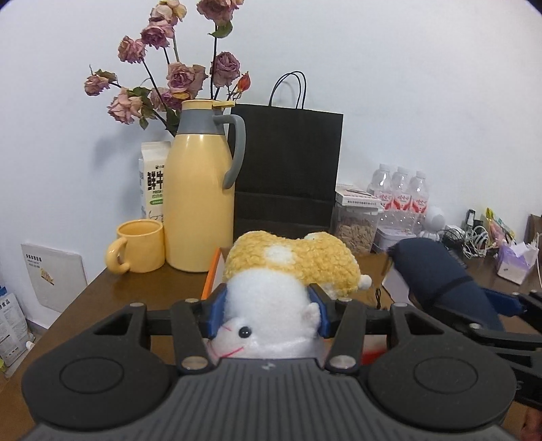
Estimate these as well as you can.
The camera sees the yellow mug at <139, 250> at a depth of 41.4 centimeters.
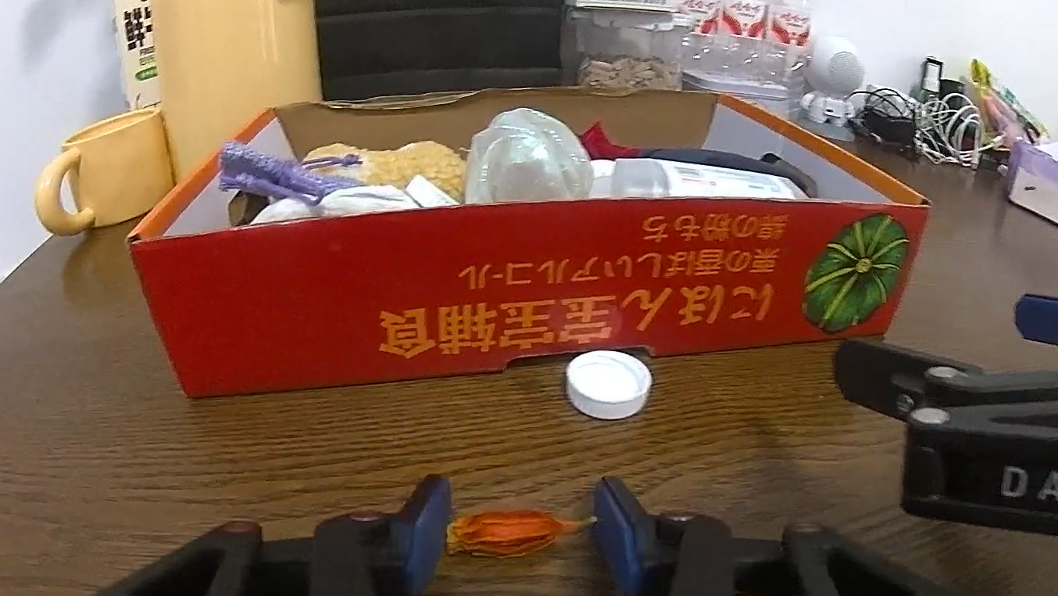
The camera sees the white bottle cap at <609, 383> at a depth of 20.7 centimeters.
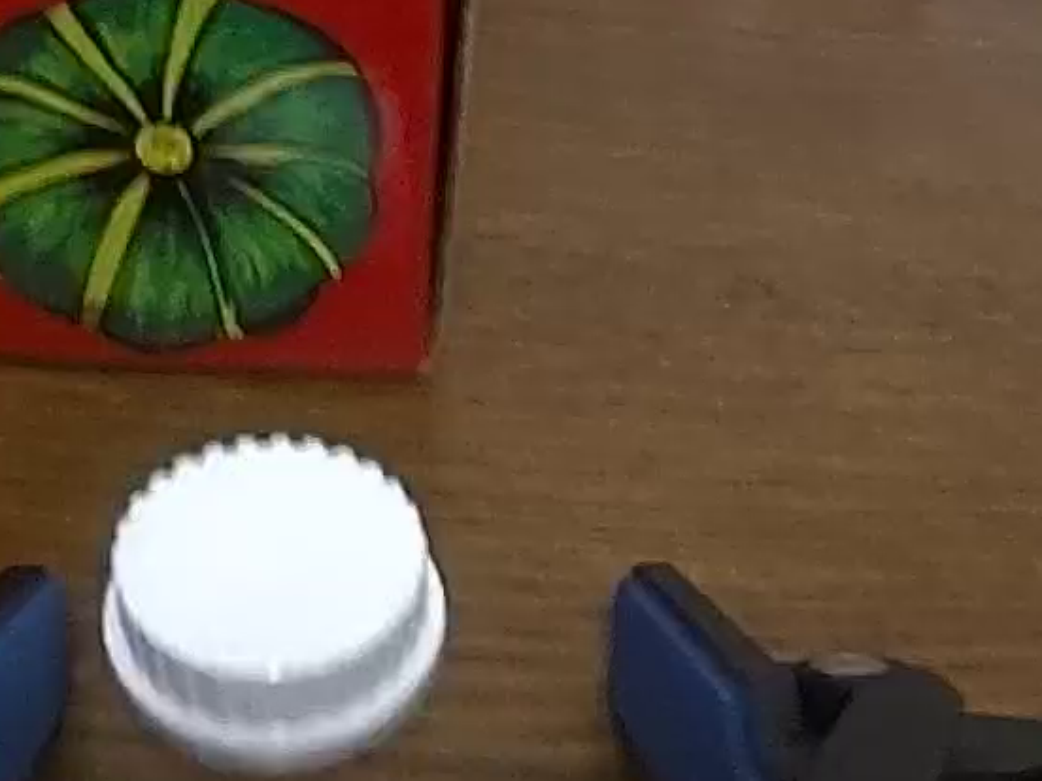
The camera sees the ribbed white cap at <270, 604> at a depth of 15.3 centimeters.
